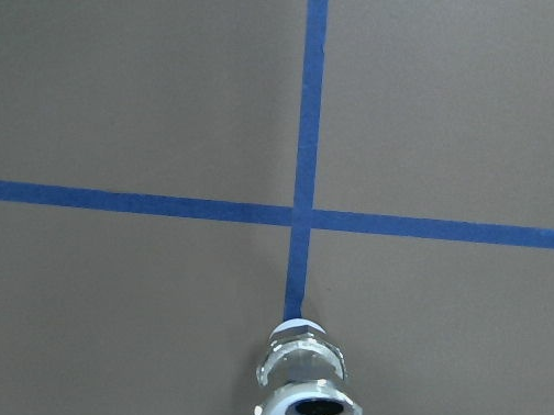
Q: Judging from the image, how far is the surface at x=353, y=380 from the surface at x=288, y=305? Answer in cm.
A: 5.3 centimetres or so.
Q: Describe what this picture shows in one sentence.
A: A shiny silver metal fitting is seen at the bottom edge of a plain grey surface marked with two crossing blue lines.
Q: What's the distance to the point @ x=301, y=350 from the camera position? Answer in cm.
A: 20.7 centimetres from the camera.
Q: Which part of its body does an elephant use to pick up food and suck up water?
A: Its trunk
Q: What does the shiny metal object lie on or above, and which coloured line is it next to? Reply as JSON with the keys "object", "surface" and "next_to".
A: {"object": "shiny metal object", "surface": "grey surface", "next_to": "blue line"}
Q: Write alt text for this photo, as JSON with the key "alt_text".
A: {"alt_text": "Grey surface with crossing blue lines and a shiny metal part at the bottom"}
